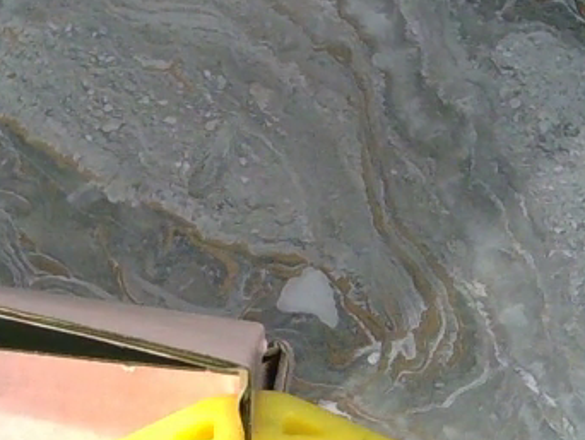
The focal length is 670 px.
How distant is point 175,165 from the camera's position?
24.3cm

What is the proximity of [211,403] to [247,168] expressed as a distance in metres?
0.161

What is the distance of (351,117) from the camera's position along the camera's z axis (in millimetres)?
246

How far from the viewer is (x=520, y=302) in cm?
23.5

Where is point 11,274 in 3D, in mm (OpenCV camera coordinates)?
(-102, 20, 236)

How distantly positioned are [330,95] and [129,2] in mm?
88

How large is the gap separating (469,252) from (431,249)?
1.3cm

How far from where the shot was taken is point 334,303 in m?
0.235

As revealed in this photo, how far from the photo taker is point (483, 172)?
24.3cm

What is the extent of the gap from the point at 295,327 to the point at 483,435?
0.070 metres

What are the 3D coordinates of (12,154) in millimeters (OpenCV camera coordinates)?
(-106, -24, 244)

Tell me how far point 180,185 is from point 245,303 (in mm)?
49

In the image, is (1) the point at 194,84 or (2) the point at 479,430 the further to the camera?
(1) the point at 194,84

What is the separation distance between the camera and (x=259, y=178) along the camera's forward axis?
0.242 meters

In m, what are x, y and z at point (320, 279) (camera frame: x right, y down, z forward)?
(0.009, 0.021, 0.236)

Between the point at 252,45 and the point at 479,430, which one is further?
the point at 252,45

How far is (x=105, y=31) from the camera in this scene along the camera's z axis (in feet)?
0.829

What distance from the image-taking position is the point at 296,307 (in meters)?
0.234

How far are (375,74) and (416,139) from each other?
0.095ft

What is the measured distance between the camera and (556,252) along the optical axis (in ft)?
0.780

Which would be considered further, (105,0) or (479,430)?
(105,0)
